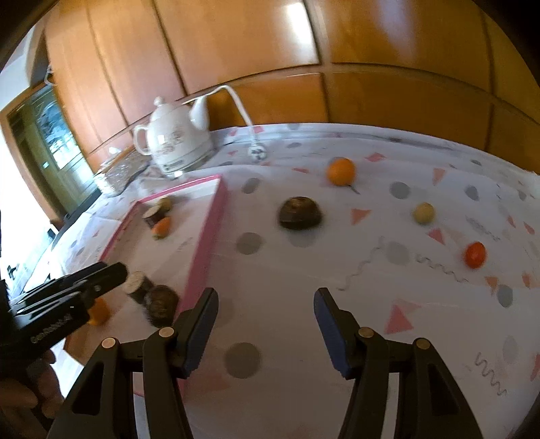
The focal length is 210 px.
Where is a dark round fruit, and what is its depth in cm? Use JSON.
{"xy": [299, 213], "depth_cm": 21.7}
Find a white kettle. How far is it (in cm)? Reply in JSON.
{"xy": [176, 142], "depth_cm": 37.9}
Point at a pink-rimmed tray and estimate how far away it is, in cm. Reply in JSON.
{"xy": [206, 236], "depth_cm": 21.9}
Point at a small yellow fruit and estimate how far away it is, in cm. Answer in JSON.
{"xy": [424, 213], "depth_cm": 18.5}
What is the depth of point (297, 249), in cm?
20.9
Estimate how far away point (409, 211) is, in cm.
21.0
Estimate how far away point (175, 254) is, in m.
0.241
